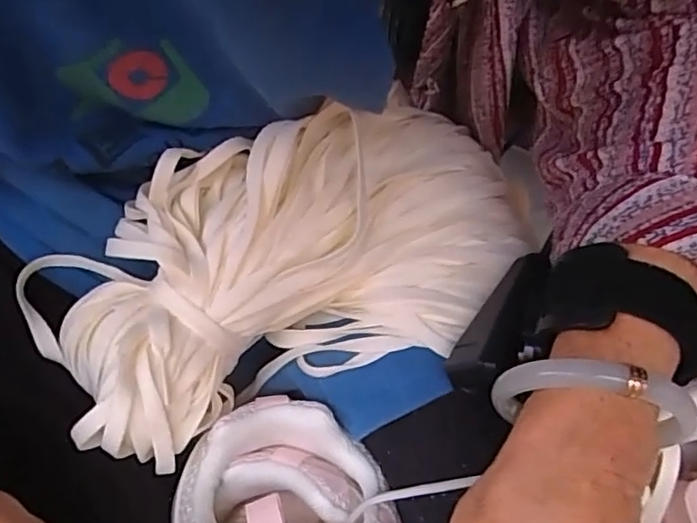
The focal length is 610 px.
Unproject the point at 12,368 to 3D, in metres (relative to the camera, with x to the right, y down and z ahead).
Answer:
(-0.164, 0.052, 0.294)

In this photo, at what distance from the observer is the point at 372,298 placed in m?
0.309

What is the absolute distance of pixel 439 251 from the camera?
1.034ft

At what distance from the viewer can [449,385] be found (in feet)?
0.928

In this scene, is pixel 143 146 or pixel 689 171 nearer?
pixel 689 171

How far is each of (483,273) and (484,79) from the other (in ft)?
0.336

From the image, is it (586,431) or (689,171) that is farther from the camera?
(689,171)

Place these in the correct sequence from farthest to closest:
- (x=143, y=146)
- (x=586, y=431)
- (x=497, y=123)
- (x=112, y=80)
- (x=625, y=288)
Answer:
(x=497, y=123), (x=143, y=146), (x=112, y=80), (x=625, y=288), (x=586, y=431)

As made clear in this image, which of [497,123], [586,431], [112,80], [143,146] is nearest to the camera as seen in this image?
[586,431]

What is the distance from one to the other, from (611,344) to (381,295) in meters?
0.124

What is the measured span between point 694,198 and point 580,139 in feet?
0.233

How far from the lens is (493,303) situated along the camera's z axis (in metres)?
0.282

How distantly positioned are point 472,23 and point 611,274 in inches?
5.99

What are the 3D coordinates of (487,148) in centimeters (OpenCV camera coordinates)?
(8.9, -7.3, 39.8)

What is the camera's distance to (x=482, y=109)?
1.161 ft

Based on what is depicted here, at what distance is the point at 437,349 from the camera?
290 mm

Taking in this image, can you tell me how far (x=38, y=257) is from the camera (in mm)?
305

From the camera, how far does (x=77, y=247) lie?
31.7cm

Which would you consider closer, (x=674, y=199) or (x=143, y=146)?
(x=674, y=199)

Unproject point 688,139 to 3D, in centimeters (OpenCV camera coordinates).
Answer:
(12.7, -4.5, 23.3)

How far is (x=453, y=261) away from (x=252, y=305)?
0.104 metres

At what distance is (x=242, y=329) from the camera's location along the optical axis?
0.288 m
